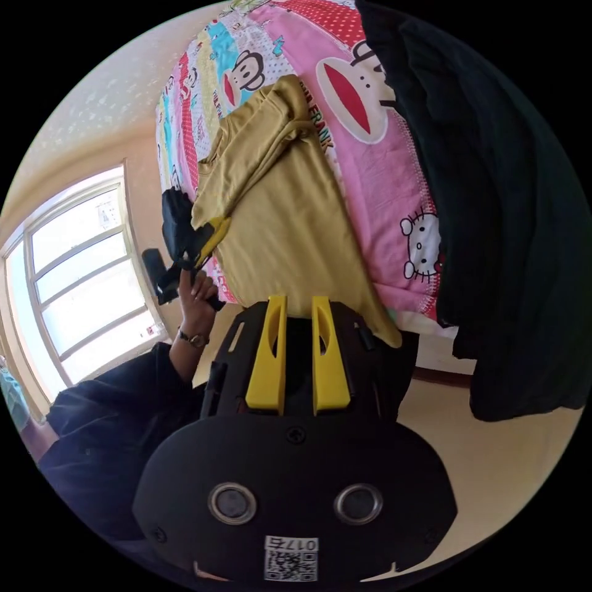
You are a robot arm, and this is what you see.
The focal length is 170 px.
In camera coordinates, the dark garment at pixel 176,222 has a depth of 19.0 inches.
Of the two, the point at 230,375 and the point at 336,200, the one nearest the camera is the point at 230,375.
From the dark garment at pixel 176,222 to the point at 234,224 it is 12.3 inches.
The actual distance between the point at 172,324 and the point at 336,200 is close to 62.5 inches.
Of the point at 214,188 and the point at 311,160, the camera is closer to the point at 311,160.
